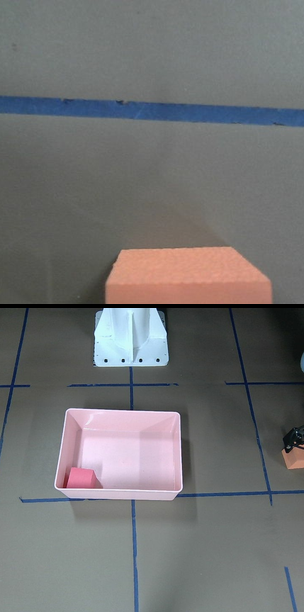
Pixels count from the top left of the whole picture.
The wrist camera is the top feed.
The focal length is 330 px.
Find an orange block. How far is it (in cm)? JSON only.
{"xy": [188, 294], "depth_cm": 11.6}
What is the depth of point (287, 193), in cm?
18.1
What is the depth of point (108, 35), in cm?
18.4
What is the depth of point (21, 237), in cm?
17.9
